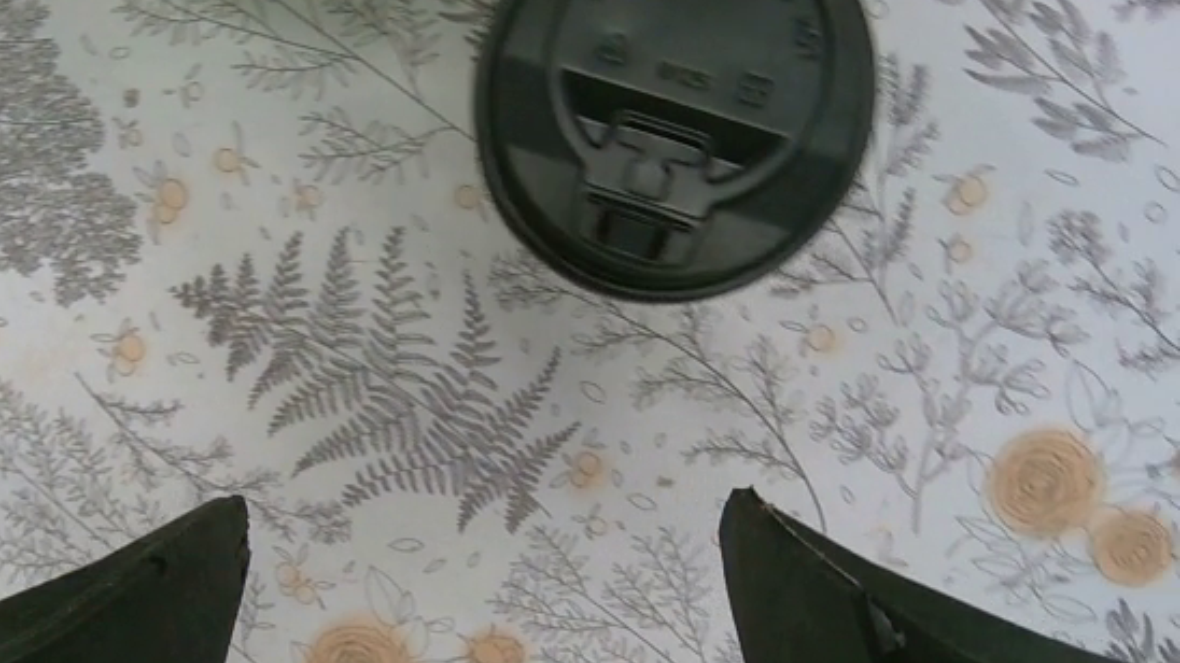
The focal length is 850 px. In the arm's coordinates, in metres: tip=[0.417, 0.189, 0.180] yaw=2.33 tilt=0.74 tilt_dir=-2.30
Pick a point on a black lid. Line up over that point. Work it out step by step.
Black lid: pixel (675, 80)
Spot straight below the gripper: (524, 400)
Gap right in the picture ≈ 0.037 m
Gap up in the picture ≈ 0.085 m
Picture right, in the arm's axes = (cos(yaw), sin(yaw)) = (cos(2.33), sin(2.33)) = (-0.688, 0.725)
Picture up, in the arm's axes = (-sin(yaw), cos(yaw)) = (-0.725, -0.688)
Move = gap right * picture right + gap up * picture up = 0.037 * (-0.688, 0.725) + 0.085 * (-0.725, -0.688) = (-0.087, -0.032) m
Target = tip + move = (0.417, 0.189) + (-0.087, -0.032) = (0.330, 0.157) m
Length of the move = sqrt((-0.087)^2 + (-0.032)^2) = 0.093 m
Lined up before the move (within 0.02 m)? 0.093 >= 0.02, so no
